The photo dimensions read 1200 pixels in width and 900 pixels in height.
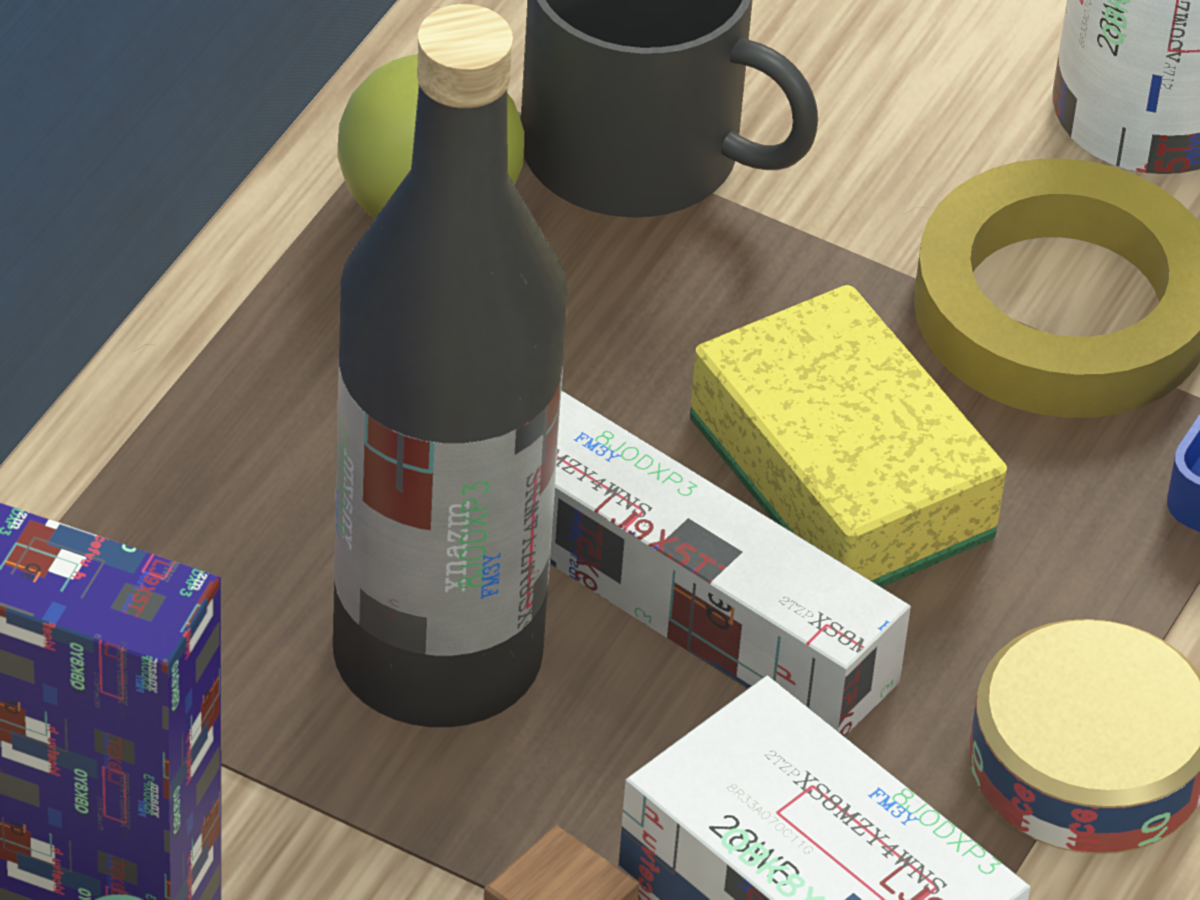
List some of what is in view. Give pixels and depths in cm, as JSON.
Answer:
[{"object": "sponge", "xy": [847, 438], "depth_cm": 196.0}]

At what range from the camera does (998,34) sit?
2170mm

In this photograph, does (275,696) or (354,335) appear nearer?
(354,335)

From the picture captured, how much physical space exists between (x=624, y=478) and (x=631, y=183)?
0.582ft

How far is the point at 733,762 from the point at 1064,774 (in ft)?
0.42

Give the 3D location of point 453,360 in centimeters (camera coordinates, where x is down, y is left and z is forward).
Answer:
(-2.9, 4.8, 177.1)

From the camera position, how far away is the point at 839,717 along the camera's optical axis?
74.87 inches

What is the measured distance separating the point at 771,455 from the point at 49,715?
1.116 ft

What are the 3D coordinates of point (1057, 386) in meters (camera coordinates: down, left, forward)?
(-0.024, -0.171, 2.015)

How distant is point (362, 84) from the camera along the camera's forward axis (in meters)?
2.05

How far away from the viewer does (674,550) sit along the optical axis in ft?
6.28

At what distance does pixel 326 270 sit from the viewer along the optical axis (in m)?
2.06

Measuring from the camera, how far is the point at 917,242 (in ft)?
6.85

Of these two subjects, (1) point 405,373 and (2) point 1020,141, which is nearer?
(1) point 405,373

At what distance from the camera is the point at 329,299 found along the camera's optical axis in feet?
6.72

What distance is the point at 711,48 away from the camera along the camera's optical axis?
2.03 meters

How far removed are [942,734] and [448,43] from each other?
35.5 cm

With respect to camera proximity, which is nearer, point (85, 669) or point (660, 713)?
point (85, 669)
